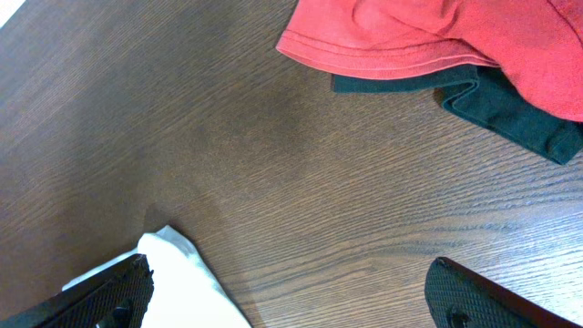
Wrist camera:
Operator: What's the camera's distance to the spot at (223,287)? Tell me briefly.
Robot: 27.0cm from the camera.
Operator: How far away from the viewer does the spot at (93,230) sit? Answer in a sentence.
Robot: The depth is 33.2cm.
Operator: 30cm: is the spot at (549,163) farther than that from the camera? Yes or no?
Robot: No.
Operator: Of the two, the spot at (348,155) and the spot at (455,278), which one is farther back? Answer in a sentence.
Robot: It's the spot at (348,155).
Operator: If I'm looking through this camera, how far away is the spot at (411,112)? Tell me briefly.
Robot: Estimated at 20.6cm.
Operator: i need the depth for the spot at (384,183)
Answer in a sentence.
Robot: Its depth is about 21.4cm.
